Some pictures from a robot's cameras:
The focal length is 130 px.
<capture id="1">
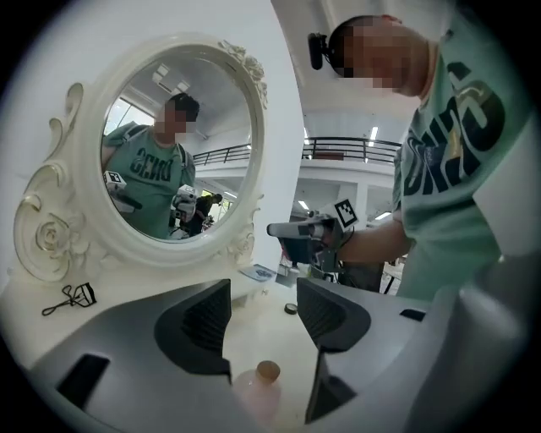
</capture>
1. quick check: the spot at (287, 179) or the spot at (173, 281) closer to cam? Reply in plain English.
For the spot at (287, 179) versus the spot at (173, 281), closer to the camera is the spot at (173, 281).
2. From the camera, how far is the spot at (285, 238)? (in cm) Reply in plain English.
Looking through the camera, the spot at (285, 238) is about 26.5 cm away.
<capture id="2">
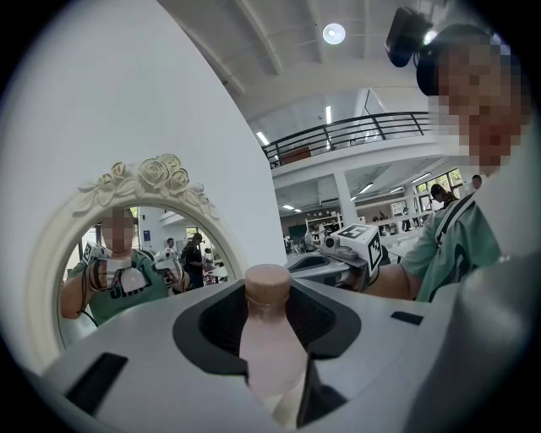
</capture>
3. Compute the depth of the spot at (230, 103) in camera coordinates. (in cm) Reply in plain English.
The z-distance from the camera to the spot at (230, 103) is 59.5 cm.
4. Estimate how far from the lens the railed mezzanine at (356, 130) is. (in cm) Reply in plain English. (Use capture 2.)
The estimated depth of the railed mezzanine at (356, 130) from the camera is 255.2 cm.
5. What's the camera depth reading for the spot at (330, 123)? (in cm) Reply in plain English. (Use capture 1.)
Relative to the camera, the spot at (330, 123) sits at a depth of 366.2 cm.
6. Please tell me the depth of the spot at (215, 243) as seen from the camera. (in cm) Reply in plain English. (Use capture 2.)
In camera coordinates, the spot at (215, 243) has a depth of 36.1 cm.
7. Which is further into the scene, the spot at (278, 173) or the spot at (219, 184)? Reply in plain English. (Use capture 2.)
Of the spot at (278, 173) and the spot at (219, 184), the camera is farther from the spot at (278, 173).
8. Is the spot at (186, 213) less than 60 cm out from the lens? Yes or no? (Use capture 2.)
yes
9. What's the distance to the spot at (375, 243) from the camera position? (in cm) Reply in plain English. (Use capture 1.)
The spot at (375, 243) appears at a camera distance of 23.0 cm.
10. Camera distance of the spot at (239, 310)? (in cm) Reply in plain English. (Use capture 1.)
The spot at (239, 310) is at a depth of 34.8 cm.
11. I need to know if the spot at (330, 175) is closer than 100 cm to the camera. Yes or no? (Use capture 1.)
no
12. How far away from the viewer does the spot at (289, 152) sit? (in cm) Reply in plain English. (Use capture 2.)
The spot at (289, 152) lies at roughly 305.6 cm from the camera.
